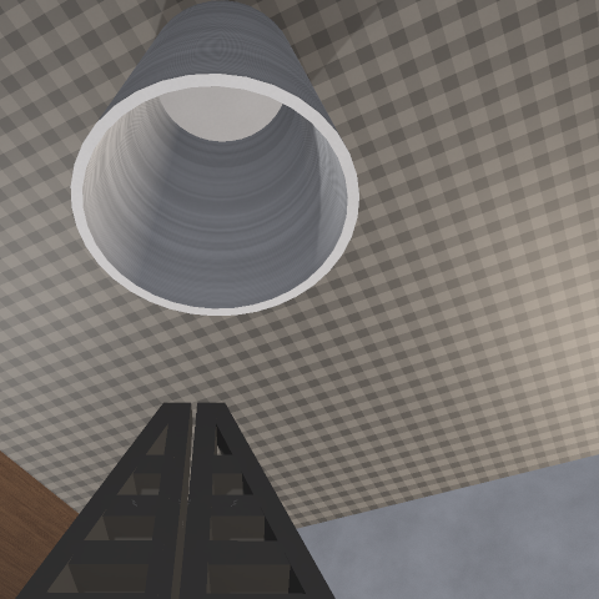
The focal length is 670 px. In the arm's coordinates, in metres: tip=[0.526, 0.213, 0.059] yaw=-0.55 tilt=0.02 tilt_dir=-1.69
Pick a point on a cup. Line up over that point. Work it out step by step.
Cup: pixel (216, 170)
Where the gripper would land: (217, 61)
Error right in the image ≈ -0.002 m
Error up in the image ≈ -0.033 m
Image right, in the arm's axes = (cos(yaw), sin(yaw)) = (cos(-0.55), sin(-0.55)) = (0.853, -0.523)
Image up, in the arm's axes = (-sin(yaw), cos(yaw)) = (0.523, 0.853)
Move = error right × image right + error up × image up = -0.002 × (0.853, -0.523) + (-0.033) × (0.523, 0.853) = (-0.019, -0.027) m
Goal = tip + move = (0.526, 0.213) + (-0.019, -0.027) = (0.507, 0.186) m
Distance to move = √((-0.019)² + (-0.027)²) = 0.033 m
Already lined up (within 0.02 m)? 0.033 ≥ 0.02, so no
